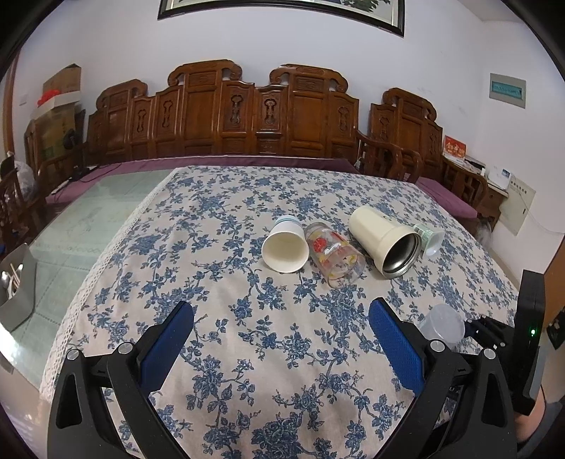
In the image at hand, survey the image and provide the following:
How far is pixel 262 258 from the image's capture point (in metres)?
0.35

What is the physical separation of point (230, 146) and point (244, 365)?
131.7 cm

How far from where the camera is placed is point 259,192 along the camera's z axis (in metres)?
0.56

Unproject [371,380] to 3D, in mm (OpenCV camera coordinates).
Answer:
(104, 163, 197)

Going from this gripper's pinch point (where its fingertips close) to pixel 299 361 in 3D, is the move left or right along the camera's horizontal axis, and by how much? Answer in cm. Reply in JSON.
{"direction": "right", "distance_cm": 2.0}

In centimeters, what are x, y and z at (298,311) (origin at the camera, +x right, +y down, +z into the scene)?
(2.2, 9.5, 27.7)

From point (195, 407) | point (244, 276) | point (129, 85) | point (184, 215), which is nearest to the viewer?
point (195, 407)

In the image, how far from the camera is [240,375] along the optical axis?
19.9cm

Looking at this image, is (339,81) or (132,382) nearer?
(132,382)

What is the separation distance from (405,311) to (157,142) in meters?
1.59

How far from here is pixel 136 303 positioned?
251 mm

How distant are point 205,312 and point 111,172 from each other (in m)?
1.33

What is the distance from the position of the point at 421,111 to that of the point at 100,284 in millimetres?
1979

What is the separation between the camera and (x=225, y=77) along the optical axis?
1094 mm

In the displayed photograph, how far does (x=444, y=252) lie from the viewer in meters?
0.41

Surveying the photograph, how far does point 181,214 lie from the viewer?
444 mm

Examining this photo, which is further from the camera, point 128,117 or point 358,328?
point 128,117

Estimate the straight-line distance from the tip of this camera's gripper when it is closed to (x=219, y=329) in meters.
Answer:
0.15

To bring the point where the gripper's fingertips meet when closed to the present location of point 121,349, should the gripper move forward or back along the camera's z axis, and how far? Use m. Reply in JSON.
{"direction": "back", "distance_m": 0.069}

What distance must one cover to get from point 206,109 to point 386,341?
4.929ft

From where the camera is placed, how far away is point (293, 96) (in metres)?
1.18

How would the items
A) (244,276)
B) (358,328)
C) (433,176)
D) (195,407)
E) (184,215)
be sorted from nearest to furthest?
(195,407)
(358,328)
(244,276)
(184,215)
(433,176)

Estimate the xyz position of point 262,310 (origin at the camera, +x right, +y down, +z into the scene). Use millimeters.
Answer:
(-26, 93, 275)

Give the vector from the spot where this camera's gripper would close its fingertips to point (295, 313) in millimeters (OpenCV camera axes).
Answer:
(18, 62, 143)

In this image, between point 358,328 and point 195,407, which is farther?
point 358,328

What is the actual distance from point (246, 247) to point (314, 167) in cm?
91.9

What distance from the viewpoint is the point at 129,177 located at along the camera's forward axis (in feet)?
2.11
